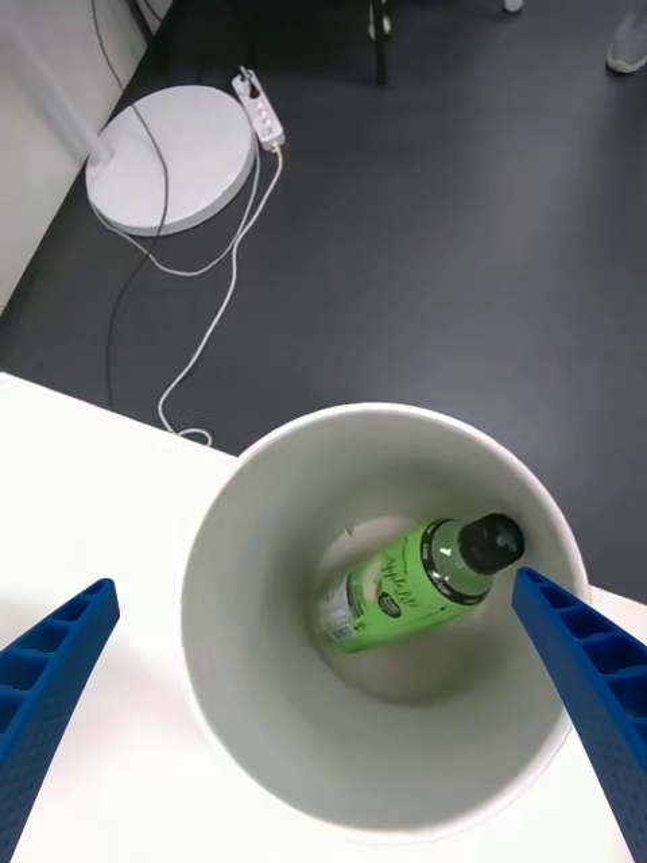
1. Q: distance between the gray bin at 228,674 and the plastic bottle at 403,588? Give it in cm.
11.6 centimetres.
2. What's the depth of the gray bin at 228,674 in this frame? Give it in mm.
303 millimetres.
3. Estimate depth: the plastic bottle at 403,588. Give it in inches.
12.9 inches.
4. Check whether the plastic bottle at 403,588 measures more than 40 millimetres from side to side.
Yep.
